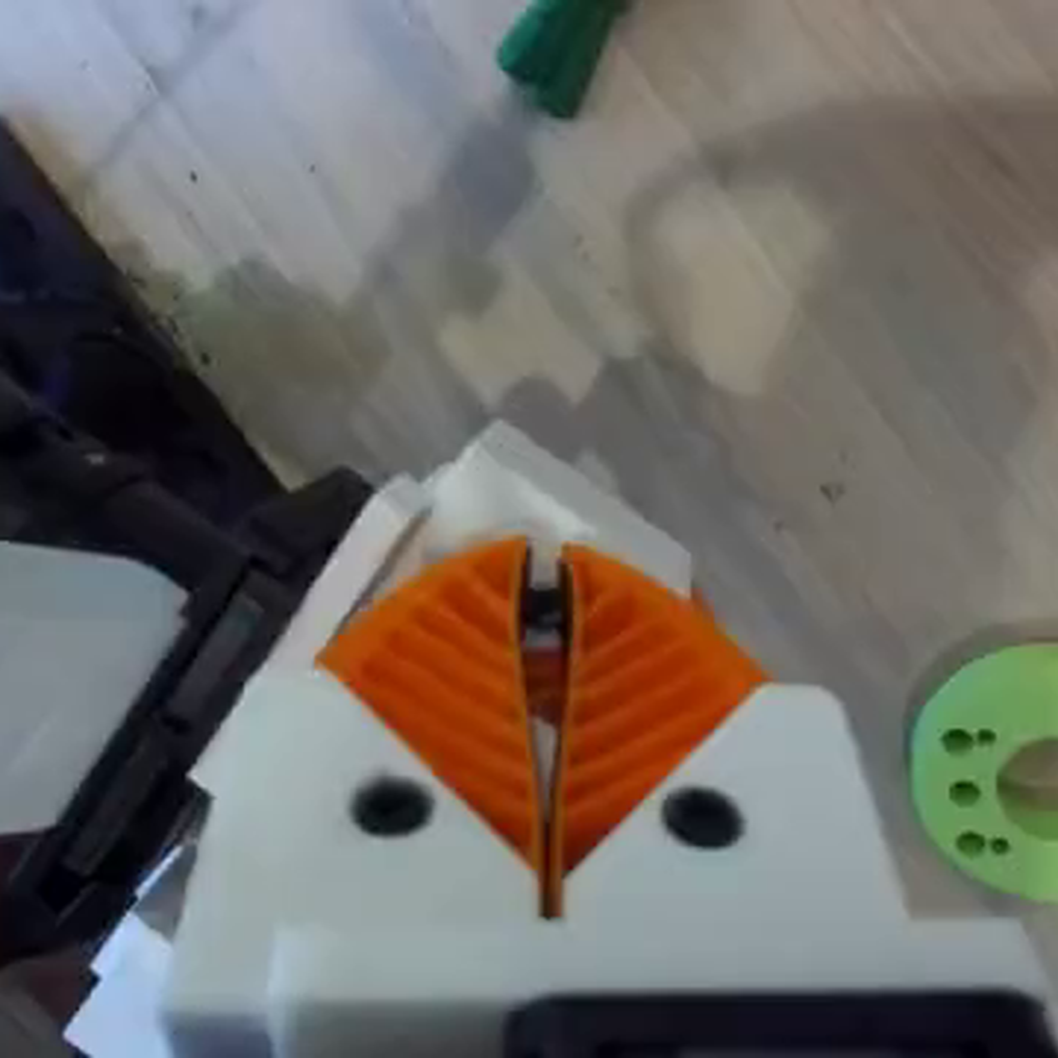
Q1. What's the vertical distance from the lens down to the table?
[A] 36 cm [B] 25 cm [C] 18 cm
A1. A

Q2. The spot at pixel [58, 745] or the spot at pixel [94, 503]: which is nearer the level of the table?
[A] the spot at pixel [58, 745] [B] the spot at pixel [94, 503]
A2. B

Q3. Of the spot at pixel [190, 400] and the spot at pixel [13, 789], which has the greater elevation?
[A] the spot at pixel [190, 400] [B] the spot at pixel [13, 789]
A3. B

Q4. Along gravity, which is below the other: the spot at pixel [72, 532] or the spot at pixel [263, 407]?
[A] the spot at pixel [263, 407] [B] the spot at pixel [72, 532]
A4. A

